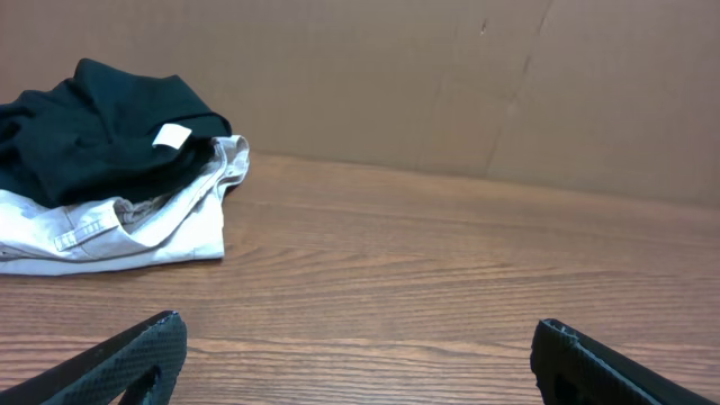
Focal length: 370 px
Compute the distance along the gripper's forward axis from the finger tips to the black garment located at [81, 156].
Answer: Roughly 202 mm
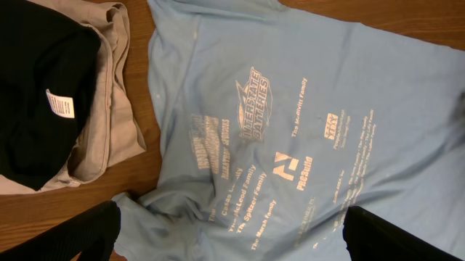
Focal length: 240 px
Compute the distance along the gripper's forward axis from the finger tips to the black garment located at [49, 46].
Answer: Roughly 218 mm
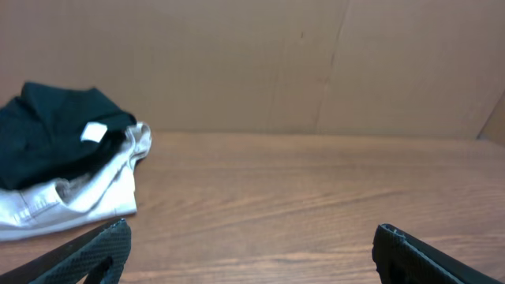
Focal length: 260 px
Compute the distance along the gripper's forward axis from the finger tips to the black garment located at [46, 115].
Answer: Roughly 294 mm
